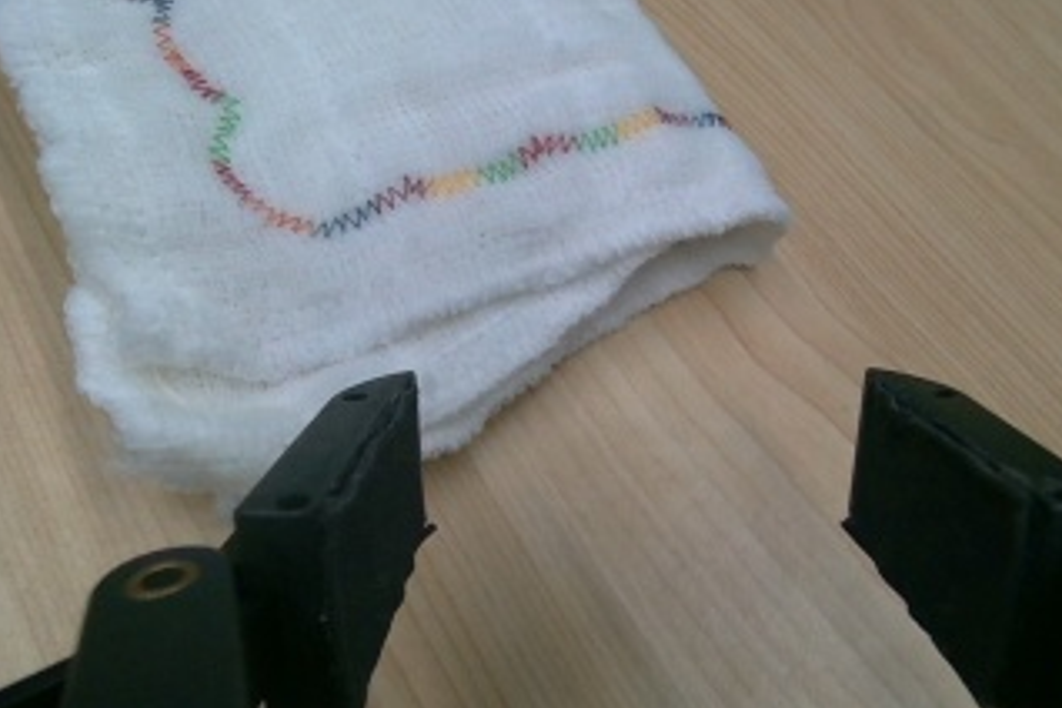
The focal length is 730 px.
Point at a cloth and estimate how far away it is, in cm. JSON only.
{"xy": [399, 168], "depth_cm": 14.0}
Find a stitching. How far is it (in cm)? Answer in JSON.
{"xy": [549, 145], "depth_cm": 14.7}
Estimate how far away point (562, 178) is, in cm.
14.6
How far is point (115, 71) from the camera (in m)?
0.137
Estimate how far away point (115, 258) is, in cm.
12.3
